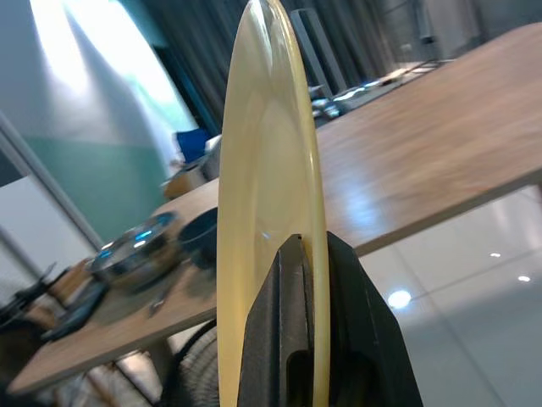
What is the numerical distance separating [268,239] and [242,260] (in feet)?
0.10

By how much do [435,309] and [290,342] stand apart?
3.771 ft

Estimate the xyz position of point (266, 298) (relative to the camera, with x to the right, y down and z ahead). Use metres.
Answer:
(-0.001, 0.023, 0.078)

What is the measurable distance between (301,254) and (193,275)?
432 millimetres

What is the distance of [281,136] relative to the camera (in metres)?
0.15

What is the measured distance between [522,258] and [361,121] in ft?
2.43

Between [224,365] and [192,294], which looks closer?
[224,365]

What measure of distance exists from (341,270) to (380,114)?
0.70 meters

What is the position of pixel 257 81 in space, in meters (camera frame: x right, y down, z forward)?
(-0.007, -0.053, 0.156)

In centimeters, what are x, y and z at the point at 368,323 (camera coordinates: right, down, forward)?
(1.9, 2.5, 6.7)

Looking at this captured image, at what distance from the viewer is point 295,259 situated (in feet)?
0.28

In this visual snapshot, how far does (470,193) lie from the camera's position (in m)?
0.34

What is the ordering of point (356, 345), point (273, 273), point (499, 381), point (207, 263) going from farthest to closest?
1. point (499, 381)
2. point (207, 263)
3. point (273, 273)
4. point (356, 345)

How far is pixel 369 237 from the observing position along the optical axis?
35.1 cm

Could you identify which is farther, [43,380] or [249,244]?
[43,380]

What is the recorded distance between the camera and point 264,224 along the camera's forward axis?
17.7cm

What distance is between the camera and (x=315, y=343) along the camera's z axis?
65 mm

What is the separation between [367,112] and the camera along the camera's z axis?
0.78 meters

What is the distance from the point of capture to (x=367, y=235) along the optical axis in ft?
1.17

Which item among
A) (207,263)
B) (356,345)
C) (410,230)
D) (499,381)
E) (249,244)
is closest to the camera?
(356,345)

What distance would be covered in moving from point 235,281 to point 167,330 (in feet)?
0.85

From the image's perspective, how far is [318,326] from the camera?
6.6cm

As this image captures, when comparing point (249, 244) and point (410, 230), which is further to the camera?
point (410, 230)
